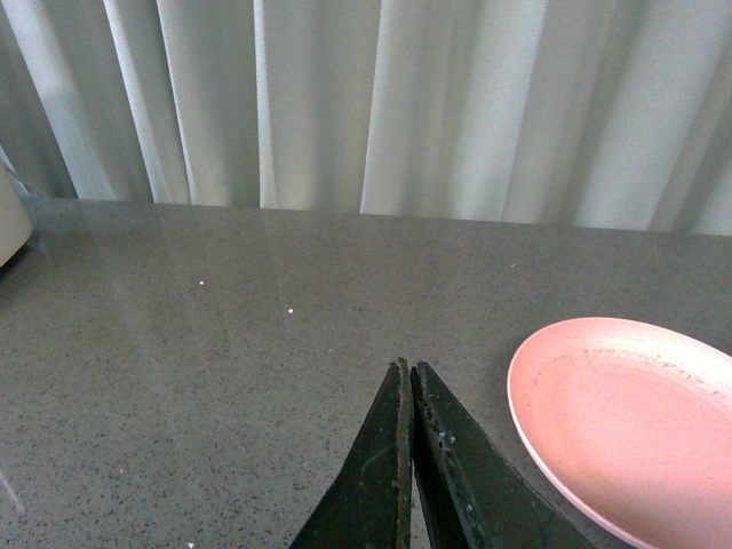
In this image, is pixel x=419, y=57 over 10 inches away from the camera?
Yes

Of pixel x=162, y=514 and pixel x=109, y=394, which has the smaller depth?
That's pixel x=162, y=514.

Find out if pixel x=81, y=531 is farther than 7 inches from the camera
Yes

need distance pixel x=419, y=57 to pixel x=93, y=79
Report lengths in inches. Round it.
17 inches or so.

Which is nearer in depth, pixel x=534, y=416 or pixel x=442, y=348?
Going with pixel x=534, y=416.

